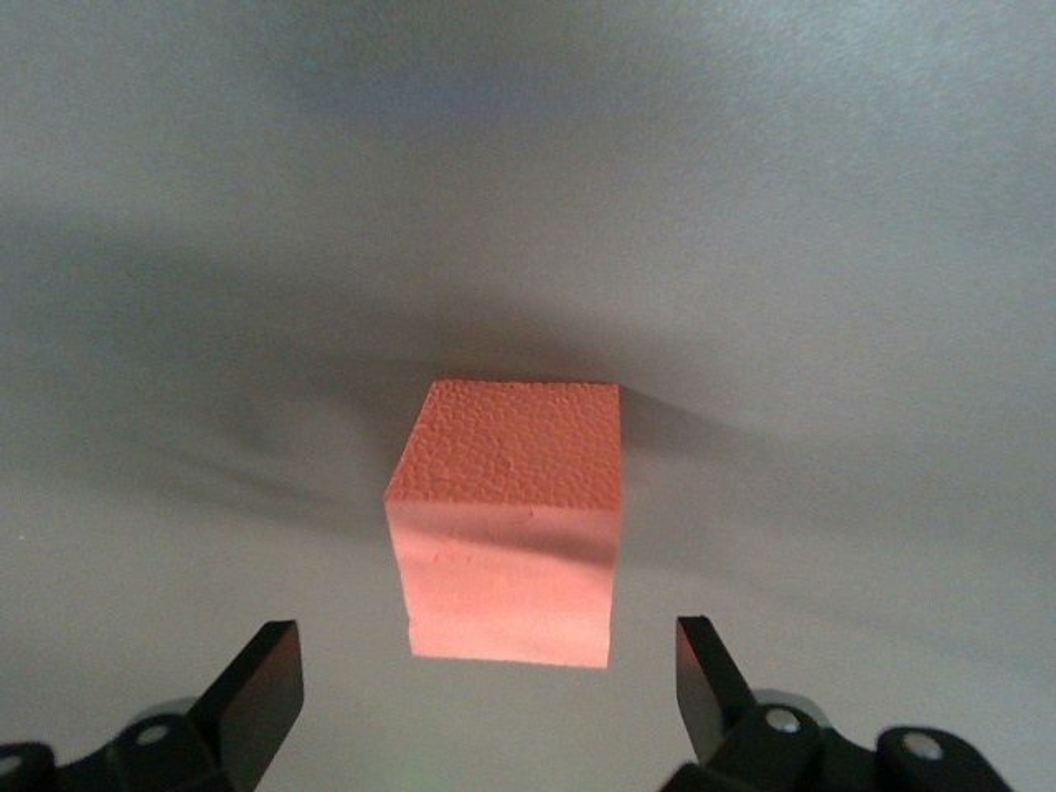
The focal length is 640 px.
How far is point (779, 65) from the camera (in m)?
0.157
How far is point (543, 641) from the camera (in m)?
0.182
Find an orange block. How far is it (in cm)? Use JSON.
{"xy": [504, 499], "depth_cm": 16.1}
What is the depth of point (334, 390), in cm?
22.4
